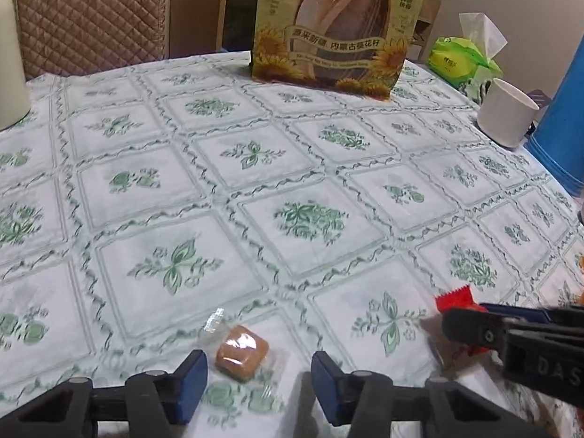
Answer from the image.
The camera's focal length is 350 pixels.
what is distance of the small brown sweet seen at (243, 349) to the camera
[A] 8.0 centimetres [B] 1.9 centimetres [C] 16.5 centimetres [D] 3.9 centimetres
C

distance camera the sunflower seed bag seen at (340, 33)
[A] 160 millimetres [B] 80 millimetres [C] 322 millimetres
C

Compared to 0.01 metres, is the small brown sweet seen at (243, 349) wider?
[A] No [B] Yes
B

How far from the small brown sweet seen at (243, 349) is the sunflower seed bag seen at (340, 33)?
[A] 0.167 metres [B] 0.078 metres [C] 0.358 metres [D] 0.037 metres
C

